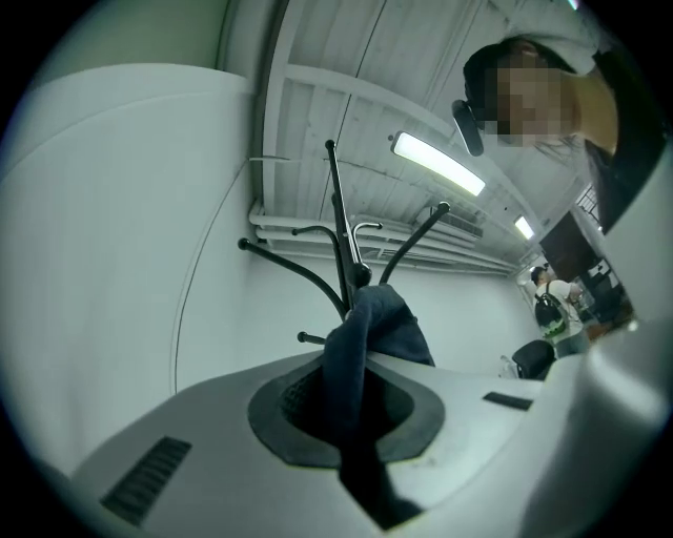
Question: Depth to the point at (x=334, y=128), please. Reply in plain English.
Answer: Depth: 43.0 inches.

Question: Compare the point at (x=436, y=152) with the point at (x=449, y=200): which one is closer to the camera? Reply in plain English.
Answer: The point at (x=436, y=152) is nearer the lens.

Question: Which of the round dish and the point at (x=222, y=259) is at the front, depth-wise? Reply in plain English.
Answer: I can't answer that: there isn't a round dish in the photo.

